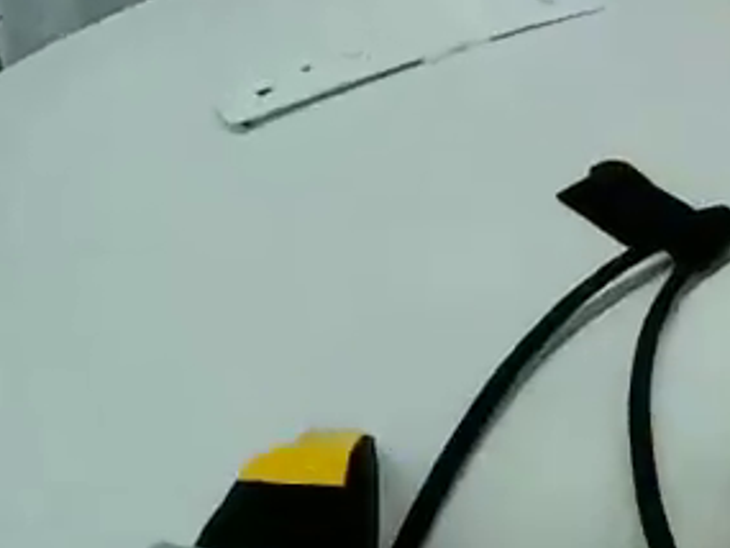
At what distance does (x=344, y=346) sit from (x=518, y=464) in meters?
0.067

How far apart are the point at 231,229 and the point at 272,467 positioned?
0.477ft

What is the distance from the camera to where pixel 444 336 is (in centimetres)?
16.6

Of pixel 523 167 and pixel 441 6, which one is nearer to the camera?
pixel 523 167

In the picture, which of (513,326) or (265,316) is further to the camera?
(265,316)

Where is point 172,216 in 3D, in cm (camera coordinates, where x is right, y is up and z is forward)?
(-9.6, 2.3, 25.3)

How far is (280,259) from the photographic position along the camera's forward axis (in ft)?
0.695

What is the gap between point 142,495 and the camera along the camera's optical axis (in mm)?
150

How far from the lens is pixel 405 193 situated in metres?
0.224

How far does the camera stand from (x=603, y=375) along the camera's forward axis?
0.141 m

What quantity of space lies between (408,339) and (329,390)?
0.030 metres

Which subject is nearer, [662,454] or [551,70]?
[662,454]

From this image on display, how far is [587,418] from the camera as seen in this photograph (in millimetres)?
133

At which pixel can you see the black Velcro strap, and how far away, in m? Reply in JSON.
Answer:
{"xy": [641, 208], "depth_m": 0.183}

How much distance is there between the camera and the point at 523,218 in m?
0.196

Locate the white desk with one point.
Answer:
(80, 244)

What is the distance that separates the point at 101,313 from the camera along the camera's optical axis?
0.214 metres

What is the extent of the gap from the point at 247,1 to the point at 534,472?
58.2cm

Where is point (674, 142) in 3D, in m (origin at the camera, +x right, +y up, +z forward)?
(0.138, 0.058, 0.208)
